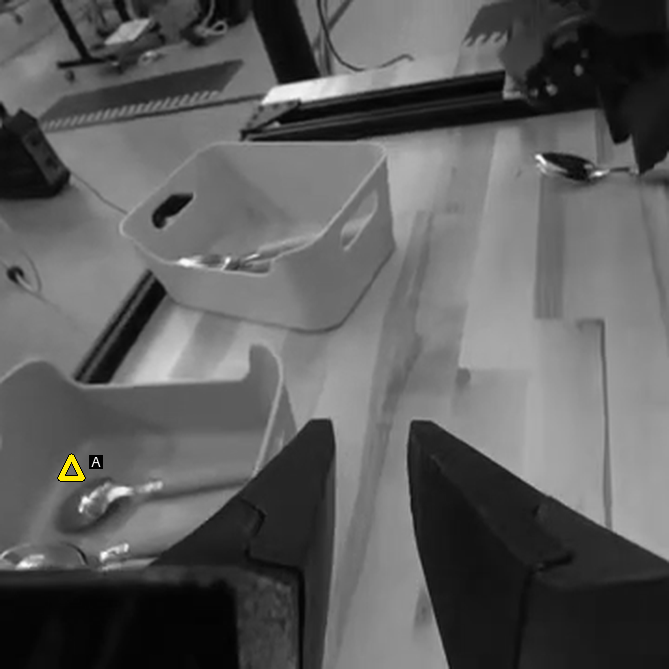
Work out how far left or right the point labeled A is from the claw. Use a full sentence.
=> The arm's lateral step to align the jaws with the point labeled A is 0.180 m to the left.
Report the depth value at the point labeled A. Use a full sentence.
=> The point labeled A lies at roughly 0.412 m from the camera.
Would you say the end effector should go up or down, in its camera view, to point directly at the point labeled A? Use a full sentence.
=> Aiming the end effector at the point labeled A requires, in the camera image, a move down.
